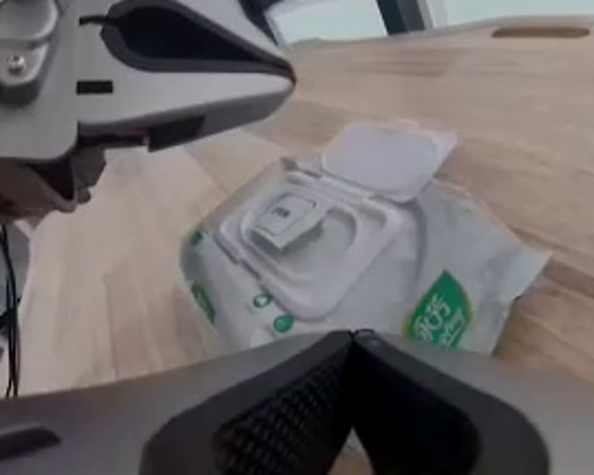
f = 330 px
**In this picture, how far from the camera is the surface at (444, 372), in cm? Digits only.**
8.1

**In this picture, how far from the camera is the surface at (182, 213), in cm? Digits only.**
34.9

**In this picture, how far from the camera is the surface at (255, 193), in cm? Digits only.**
21.1

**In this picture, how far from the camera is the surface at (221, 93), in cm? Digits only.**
13.5

